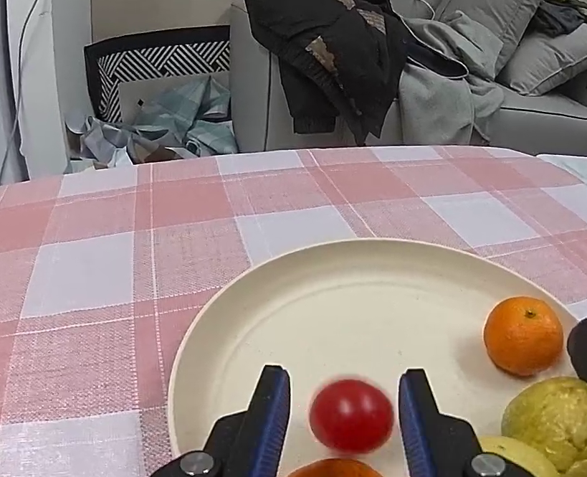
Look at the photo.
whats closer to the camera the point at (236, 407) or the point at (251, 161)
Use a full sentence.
Between the point at (236, 407) and the point at (251, 161), the one closer to the camera is the point at (236, 407).
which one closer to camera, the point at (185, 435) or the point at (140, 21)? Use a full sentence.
Of the point at (140, 21) and the point at (185, 435), the one nearer the lens is the point at (185, 435).
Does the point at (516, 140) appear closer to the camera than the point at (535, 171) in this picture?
no
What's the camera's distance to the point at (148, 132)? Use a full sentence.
The point at (148, 132) has a depth from the camera of 131.7 cm.
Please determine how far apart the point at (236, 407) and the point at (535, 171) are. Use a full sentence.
The vector from the point at (236, 407) to the point at (535, 171) has a length of 40.7 cm.
